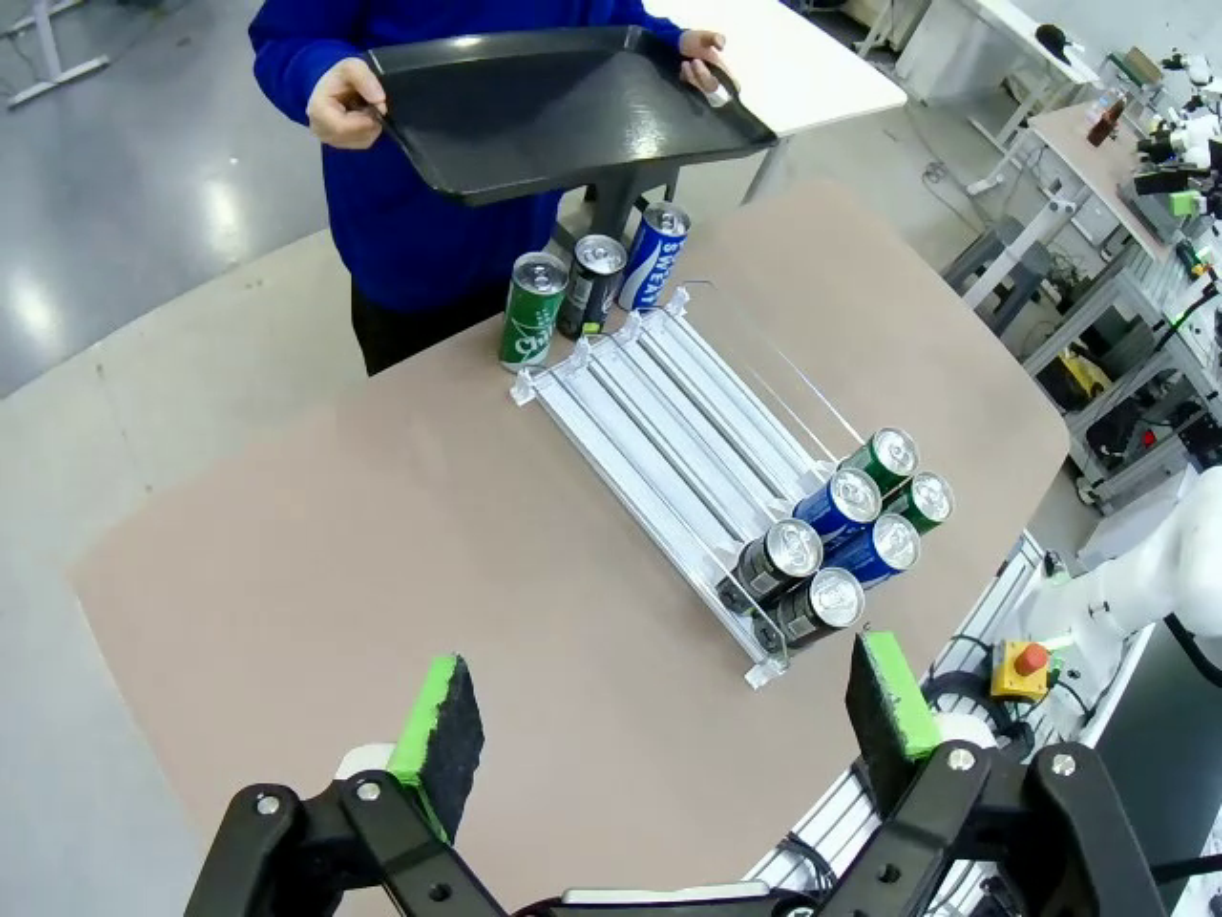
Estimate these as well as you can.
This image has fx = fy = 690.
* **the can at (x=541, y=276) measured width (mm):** 44
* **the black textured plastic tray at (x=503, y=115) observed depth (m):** 0.61
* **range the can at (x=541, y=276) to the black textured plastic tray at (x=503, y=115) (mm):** 173
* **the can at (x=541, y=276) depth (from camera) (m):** 0.61
